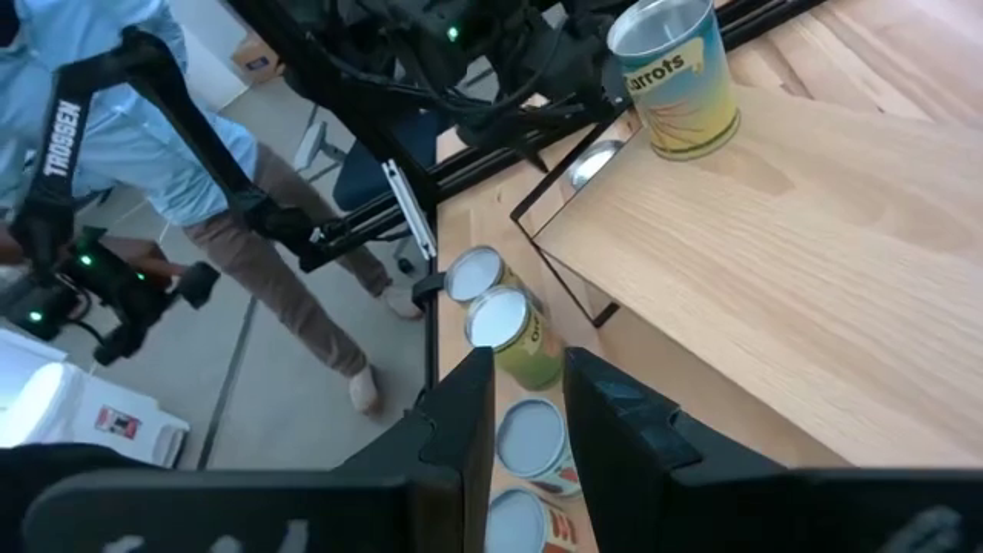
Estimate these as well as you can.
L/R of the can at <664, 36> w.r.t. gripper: Right.
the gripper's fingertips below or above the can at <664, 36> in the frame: Below.
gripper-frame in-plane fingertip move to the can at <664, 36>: Right: 11.0 centimeters, up: 9.4 centimeters.
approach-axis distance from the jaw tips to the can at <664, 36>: 27.8 centimeters.
